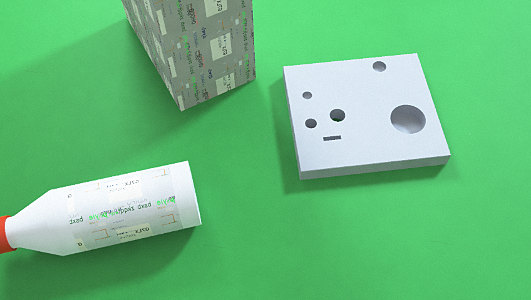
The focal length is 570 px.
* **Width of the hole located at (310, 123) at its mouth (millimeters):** 11
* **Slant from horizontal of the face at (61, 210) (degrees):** 10
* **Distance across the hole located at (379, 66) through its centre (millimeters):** 14
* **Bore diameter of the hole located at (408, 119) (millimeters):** 33
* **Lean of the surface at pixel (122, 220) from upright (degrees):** 43
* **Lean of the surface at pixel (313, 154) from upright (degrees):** 90
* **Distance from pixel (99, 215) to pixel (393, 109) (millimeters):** 285
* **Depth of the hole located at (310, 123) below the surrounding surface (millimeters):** 15
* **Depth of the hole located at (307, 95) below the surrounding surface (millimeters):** 5
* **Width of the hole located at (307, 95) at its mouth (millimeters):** 10
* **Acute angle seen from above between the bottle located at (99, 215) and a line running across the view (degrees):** 14
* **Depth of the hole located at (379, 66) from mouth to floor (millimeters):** 6
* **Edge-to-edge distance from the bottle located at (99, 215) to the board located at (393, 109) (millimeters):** 96
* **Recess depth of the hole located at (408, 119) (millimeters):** 14
